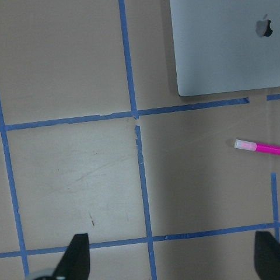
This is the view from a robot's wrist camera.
1. For the fingers to point straight at the notebook seen at [252, 41], how much horizontal and vertical travel is needed?
1) left by 16.6 centimetres, down by 19.6 centimetres
2) left by 16.6 centimetres, up by 19.6 centimetres
3) right by 16.6 centimetres, down by 19.6 centimetres
4) right by 16.6 centimetres, up by 19.6 centimetres
4)
2. Looking at the image, how far left or right of the fingertips is the pen seen at [271, 149]?
1) left by 20.7 centimetres
2) right by 20.7 centimetres
2)
3. find the forward offset of the notebook seen at [252, 41] from the fingertips along the gripper's axis
1) 20.7 centimetres
2) 51.1 centimetres
3) 13.1 centimetres
4) 32.5 centimetres
4)
4. How far forward of the tool tip is the pen seen at [271, 149], along the tool axis?
1) 326.6 centimetres
2) 151.4 centimetres
3) 32.6 centimetres
4) 70.2 centimetres
3)
